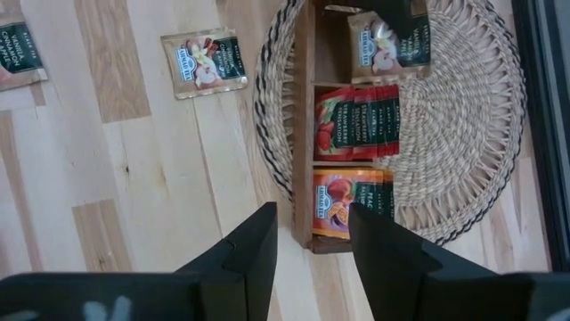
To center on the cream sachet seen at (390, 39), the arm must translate right.
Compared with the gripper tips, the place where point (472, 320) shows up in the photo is lower.
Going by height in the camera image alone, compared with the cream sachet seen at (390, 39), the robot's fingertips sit lower.
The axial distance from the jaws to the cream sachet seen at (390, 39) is 0.198 m.
